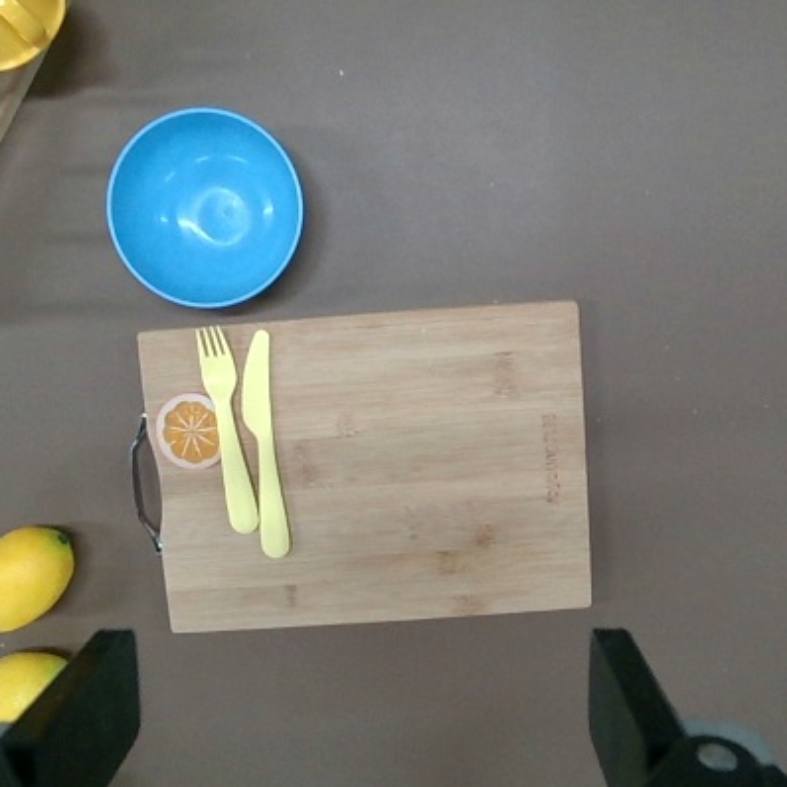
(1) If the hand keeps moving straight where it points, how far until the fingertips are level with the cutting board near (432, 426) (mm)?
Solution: 409 millimeters more.
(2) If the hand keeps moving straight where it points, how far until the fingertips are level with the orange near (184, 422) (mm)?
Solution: 406 millimeters more.
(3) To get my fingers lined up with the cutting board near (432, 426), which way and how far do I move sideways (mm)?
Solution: About 23 millimeters to the right, I think.
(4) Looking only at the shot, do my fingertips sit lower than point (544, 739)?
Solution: No.
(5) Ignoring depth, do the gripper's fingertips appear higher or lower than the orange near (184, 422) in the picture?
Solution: In the picture, the gripper's fingertips appear lower than the orange near (184, 422).
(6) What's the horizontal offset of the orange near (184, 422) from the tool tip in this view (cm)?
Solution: Around 16.1 centimeters to the left.
